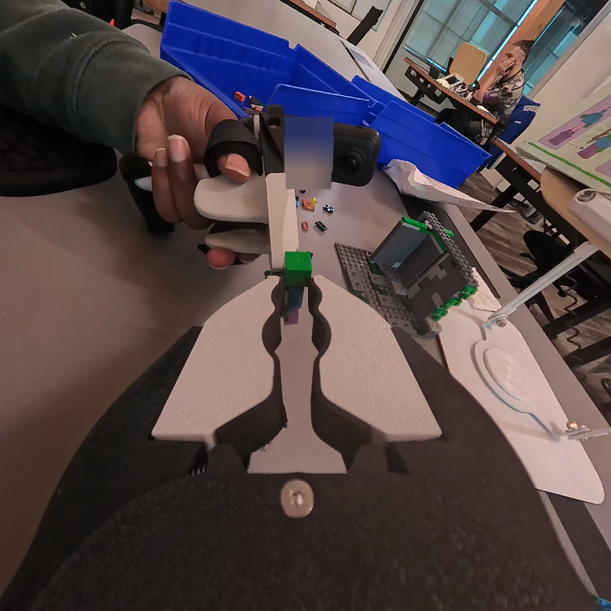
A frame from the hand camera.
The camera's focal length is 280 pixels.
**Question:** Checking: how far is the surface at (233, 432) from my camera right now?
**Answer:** The depth is 6.6 cm.

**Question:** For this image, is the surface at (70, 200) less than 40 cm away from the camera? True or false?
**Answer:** True

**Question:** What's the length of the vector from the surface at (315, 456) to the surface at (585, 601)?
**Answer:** About 16.3 cm apart.

